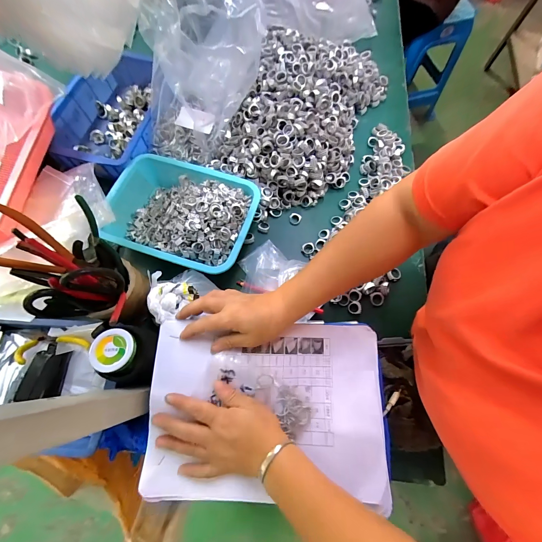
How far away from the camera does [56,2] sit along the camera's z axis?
173 millimetres

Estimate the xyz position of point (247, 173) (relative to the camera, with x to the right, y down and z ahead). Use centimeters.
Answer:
(-4.7, -19.3, 53.6)

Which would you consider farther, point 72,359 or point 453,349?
point 72,359

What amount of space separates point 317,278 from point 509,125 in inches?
8.34

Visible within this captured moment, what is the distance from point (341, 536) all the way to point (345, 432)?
11.5 centimetres

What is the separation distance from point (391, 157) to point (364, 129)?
0.099 m

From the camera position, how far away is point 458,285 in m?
0.239

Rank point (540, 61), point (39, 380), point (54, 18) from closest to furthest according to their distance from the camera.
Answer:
point (54, 18) < point (39, 380) < point (540, 61)

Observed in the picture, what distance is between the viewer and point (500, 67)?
129.6 cm

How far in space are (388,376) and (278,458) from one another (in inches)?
7.69

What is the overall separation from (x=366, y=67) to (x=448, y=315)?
0.603 m

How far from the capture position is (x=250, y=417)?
0.321 meters

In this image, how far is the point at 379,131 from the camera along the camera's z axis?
0.589 metres

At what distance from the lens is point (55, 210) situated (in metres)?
0.473

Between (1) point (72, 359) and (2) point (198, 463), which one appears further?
(1) point (72, 359)

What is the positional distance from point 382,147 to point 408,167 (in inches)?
2.86

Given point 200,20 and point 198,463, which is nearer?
point 198,463

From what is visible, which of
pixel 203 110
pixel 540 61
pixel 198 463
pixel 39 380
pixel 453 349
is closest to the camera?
pixel 453 349

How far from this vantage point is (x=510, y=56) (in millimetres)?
1266

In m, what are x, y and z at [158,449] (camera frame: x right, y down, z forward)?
(-0.139, 0.221, 0.334)

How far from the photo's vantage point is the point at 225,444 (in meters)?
0.313

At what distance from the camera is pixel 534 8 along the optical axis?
1.150 meters

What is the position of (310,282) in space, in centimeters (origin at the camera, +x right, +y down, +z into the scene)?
(4.8, 1.4, 33.2)
